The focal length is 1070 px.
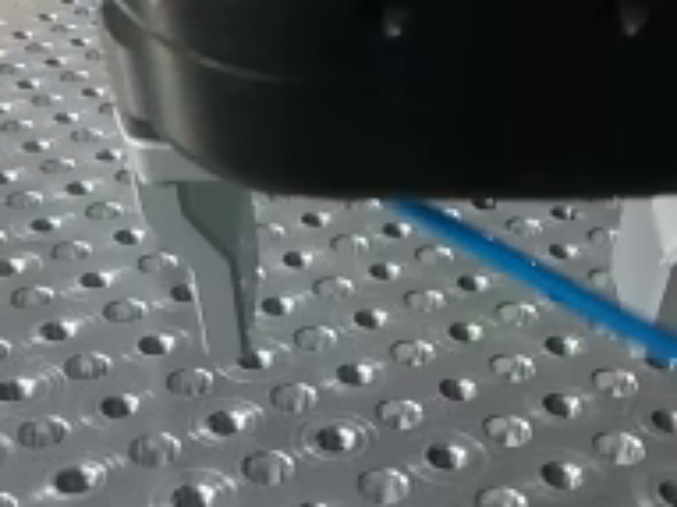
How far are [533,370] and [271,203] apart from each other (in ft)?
0.278

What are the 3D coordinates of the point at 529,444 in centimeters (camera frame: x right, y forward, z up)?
(3.4, 19.1, -3.4)

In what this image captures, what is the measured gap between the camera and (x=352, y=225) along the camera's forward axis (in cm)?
25.9

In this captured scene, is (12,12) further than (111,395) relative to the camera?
Yes

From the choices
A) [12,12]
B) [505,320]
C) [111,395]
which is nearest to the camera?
[111,395]

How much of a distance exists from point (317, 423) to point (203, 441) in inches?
0.81

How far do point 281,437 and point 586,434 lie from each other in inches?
2.18

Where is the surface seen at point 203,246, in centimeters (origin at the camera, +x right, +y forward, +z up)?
(-2.0, 16.3, 0.1)

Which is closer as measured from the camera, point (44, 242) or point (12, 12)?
point (44, 242)

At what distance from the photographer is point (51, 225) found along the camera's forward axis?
256mm

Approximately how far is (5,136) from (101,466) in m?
0.140

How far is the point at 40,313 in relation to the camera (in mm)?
220

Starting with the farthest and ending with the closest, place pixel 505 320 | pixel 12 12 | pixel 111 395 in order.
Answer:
pixel 12 12, pixel 505 320, pixel 111 395

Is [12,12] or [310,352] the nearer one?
[310,352]

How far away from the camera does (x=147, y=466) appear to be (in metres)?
0.182

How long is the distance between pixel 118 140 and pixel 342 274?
8.9 centimetres

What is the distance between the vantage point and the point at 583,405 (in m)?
0.203

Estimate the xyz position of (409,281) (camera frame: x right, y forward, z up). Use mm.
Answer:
(16, 238, -6)

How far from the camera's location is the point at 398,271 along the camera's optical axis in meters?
0.242

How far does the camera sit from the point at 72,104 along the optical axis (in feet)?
1.031

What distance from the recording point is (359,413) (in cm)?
19.7

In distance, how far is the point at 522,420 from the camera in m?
0.198

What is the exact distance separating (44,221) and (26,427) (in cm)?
7.6
